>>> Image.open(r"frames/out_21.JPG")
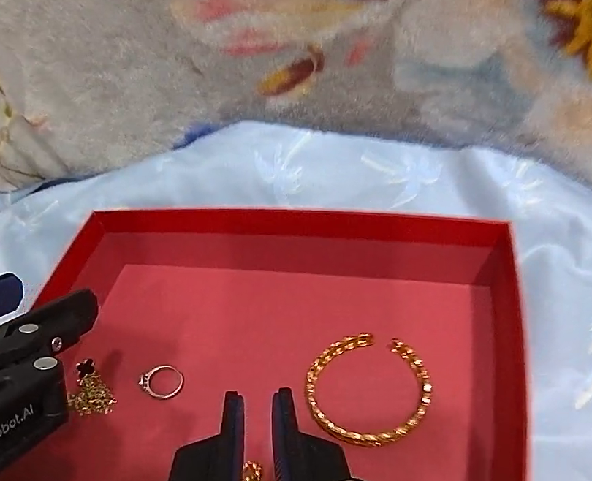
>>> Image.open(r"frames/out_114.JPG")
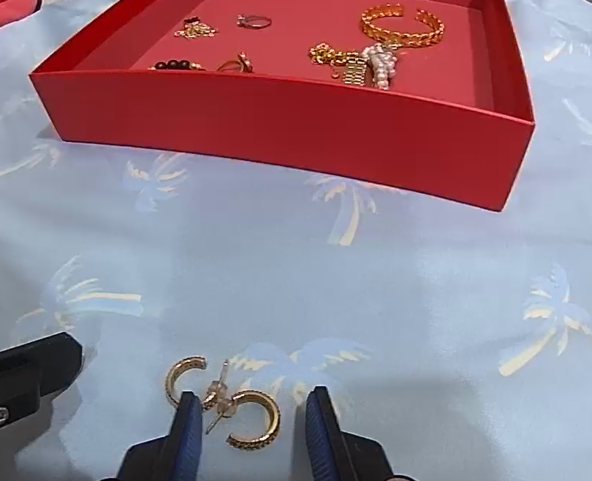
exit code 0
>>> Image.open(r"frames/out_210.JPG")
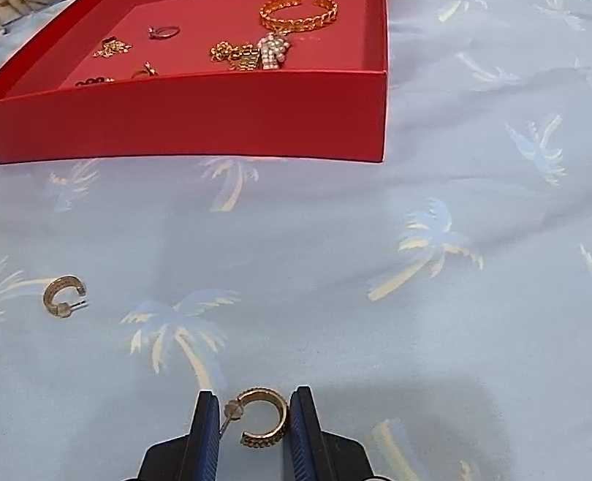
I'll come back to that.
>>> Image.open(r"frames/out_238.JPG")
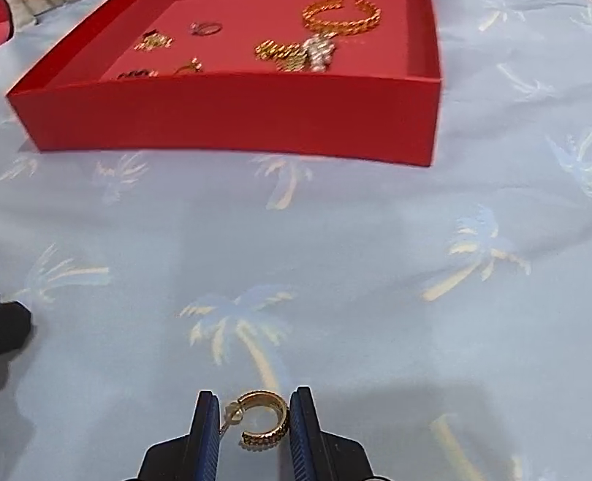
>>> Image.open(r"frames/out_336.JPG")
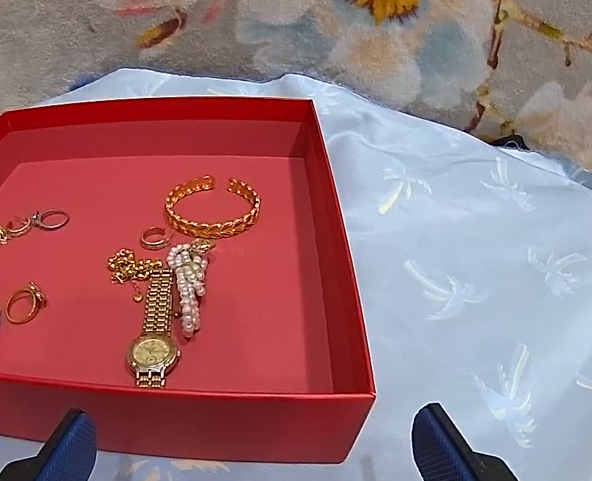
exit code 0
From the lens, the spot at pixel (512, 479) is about 75mm away.
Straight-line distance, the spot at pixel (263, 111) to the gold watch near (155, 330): 185mm.
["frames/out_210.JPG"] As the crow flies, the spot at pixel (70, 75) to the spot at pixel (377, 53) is 230mm.
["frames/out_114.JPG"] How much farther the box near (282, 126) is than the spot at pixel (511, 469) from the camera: 79mm.
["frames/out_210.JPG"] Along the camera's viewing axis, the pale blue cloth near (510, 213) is 179mm out.
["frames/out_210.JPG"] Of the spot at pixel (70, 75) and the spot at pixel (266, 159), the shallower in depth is the spot at pixel (266, 159).
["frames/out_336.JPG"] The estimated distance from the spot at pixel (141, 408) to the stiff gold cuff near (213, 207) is 172mm.
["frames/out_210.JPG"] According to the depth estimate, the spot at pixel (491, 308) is 144mm from the camera.
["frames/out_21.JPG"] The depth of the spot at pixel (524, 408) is 142mm.
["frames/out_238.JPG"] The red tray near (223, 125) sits 217mm from the camera.
